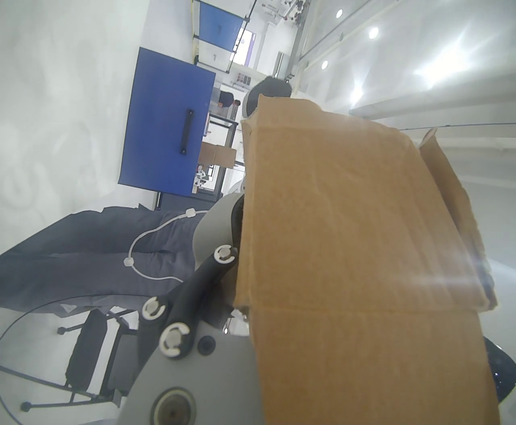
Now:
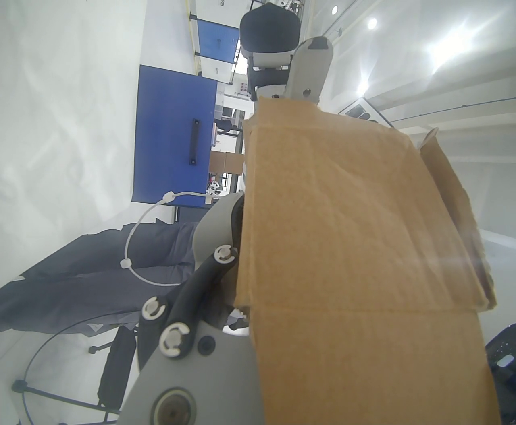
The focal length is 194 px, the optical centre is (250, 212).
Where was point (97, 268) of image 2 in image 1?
[75, 249]
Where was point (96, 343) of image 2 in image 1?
[66, 325]
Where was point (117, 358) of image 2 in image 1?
[87, 341]
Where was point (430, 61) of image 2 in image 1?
[424, 77]
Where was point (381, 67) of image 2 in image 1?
[376, 78]
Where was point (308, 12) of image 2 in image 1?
[313, 11]
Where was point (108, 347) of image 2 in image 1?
[78, 329]
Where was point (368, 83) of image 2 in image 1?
[361, 91]
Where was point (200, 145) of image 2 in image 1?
[192, 136]
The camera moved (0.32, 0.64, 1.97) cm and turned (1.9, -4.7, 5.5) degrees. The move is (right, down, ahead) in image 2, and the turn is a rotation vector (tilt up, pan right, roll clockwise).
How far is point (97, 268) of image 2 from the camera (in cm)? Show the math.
Match in image 1: (75, 249)
Lens distortion: too large to triangulate
Depth ≈ 63.4 cm
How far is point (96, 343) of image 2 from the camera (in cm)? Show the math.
Match in image 1: (66, 325)
Lens distortion: too large to triangulate
Depth ≈ 149.7 cm
